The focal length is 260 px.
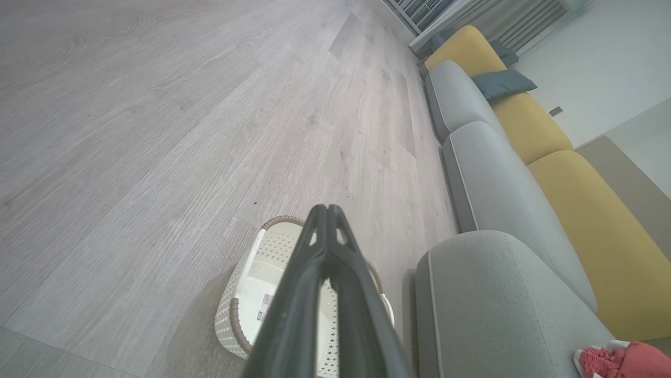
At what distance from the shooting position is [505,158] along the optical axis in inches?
55.42

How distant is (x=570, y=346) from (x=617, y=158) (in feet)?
6.928

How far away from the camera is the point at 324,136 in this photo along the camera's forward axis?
1000 millimetres

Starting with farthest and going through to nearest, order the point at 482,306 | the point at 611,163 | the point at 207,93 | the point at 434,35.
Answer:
the point at 434,35, the point at 611,163, the point at 207,93, the point at 482,306

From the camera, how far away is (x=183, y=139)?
23.77 inches

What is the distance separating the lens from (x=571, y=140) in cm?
212.0

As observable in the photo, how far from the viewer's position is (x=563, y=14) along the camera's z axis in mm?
3044

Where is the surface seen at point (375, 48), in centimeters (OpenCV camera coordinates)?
(38.0, -119.5, 228.2)

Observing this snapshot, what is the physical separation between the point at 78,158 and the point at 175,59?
40.5 cm

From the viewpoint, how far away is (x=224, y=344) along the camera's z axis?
399 millimetres

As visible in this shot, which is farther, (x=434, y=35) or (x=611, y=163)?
(x=434, y=35)

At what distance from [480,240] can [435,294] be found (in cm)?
20.2

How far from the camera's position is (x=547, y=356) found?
47.3cm

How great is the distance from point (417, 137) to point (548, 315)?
133.0 centimetres

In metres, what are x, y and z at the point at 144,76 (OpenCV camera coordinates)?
(-0.469, -0.260, 0.623)

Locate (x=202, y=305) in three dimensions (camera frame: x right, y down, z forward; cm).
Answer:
(-23.5, 22.6, 45.4)

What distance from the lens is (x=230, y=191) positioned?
24.22 inches

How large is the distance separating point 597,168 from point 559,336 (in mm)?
2073

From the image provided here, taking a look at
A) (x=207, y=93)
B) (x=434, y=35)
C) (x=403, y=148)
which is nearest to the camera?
(x=207, y=93)

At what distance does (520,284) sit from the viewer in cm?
58.8

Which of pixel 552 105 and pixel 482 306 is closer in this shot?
pixel 482 306

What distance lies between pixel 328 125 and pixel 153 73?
61.3 cm

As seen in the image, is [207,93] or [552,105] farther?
[552,105]
